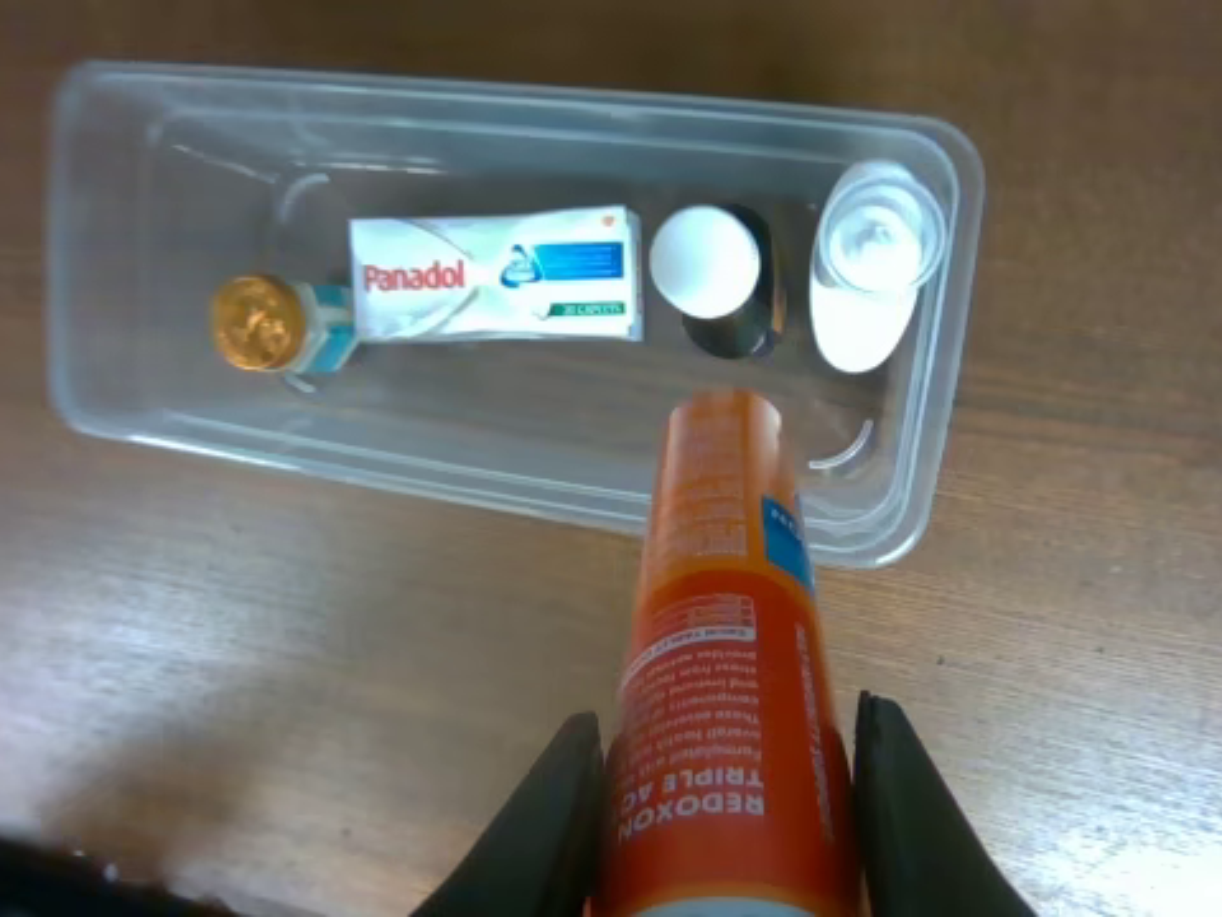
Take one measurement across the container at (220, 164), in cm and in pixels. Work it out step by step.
Real size ≈ 13.5 cm
Opposite edges: (484, 506), (524, 87)
Size in pixels = √((524 - 484)² + (506 - 87)²) = 421 px
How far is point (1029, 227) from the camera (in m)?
0.325
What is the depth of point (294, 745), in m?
0.420
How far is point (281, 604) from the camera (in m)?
0.412
